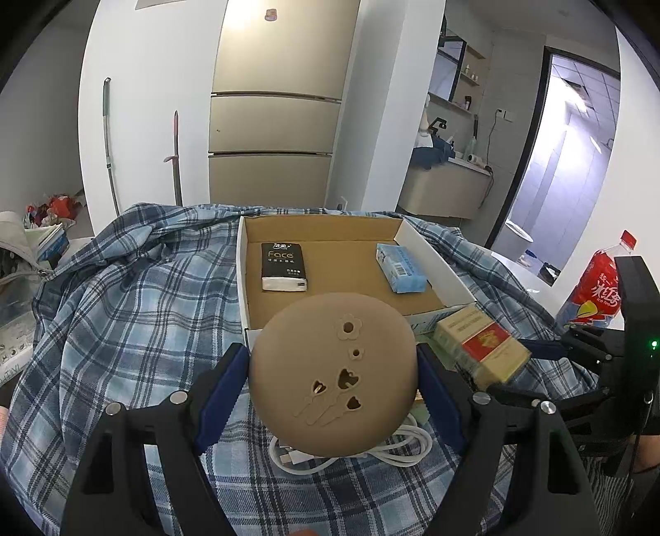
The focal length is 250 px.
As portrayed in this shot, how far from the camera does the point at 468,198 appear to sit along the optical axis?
5.119 ft

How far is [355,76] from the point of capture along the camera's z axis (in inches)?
46.32

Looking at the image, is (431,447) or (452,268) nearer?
(431,447)

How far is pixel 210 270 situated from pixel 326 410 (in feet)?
0.782

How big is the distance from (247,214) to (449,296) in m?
0.297

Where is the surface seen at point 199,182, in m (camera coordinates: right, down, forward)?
(-0.810, -0.591, 1.340)

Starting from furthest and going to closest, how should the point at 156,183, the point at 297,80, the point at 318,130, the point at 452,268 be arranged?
the point at 156,183
the point at 318,130
the point at 297,80
the point at 452,268

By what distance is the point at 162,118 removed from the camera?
3.236 feet

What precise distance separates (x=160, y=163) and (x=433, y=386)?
65.42 inches

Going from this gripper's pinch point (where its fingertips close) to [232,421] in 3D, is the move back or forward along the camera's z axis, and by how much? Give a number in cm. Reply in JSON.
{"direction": "forward", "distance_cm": 2.3}

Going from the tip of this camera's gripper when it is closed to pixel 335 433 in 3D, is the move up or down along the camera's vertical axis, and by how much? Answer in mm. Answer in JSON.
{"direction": "down", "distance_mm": 30}

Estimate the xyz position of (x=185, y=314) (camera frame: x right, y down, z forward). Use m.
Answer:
(-0.143, 0.036, 0.222)

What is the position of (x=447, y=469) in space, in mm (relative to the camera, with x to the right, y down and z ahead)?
(93, 151, 140)

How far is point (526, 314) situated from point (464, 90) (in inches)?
82.67

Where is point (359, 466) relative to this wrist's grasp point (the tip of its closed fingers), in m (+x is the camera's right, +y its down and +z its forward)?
(0.021, 0.099, 0.012)

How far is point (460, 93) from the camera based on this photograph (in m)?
1.433

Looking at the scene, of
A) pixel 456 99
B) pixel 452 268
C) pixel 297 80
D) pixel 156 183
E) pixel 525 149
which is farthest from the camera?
pixel 456 99

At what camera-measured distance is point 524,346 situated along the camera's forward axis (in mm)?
185

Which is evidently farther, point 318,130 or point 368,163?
point 368,163

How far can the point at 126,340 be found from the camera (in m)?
0.180

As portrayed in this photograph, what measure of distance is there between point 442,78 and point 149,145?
2.070 meters

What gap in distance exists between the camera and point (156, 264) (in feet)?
0.850

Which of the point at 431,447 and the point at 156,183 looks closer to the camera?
the point at 431,447

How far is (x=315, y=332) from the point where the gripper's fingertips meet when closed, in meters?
0.016

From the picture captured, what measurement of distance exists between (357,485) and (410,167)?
1538 millimetres

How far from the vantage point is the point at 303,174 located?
3.426 feet

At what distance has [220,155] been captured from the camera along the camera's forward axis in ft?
2.837
